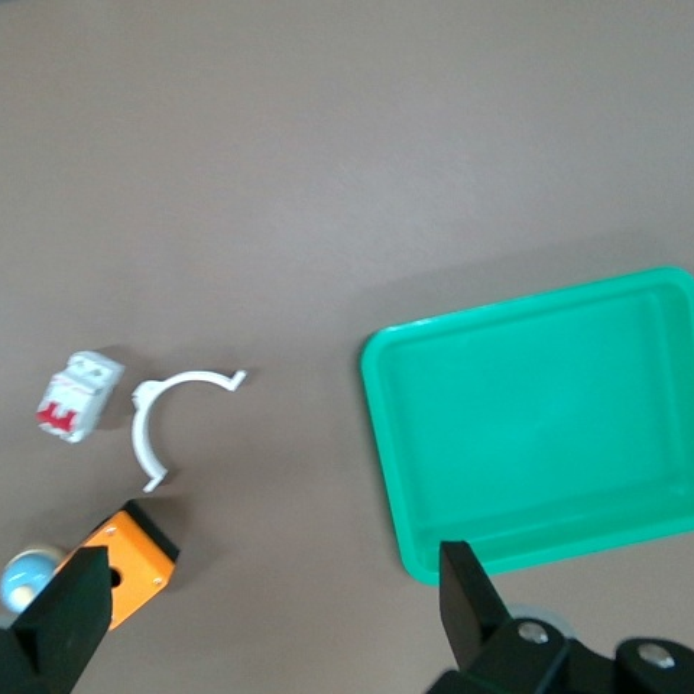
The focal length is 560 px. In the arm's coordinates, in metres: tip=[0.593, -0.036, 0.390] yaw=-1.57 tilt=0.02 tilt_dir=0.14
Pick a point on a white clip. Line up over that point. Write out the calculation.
White clip: pixel (146, 391)
Spot straight below the gripper: (299, 373)
Error right in the image ≈ -0.149 m
Error up in the image ≈ -0.013 m
Image right, in the arm's axes = (cos(yaw), sin(yaw)) = (cos(-1.57), sin(-1.57)) = (0.001, -1.000)
Image up, in the arm's axes = (-sin(yaw), cos(yaw)) = (1.000, 0.001)
Move = error right × image right + error up × image up = -0.149 × (0.001, -1.000) + (-0.013) × (1.000, 0.001) = (-0.013, 0.149) m
Goal = tip + move = (0.593, -0.036) + (-0.013, 0.149) = (0.580, 0.113) m
Length of the move = √((-0.013)² + 0.149²) = 0.150 m
Already lined up (within 0.02 m)? 0.150 ≥ 0.02, so no
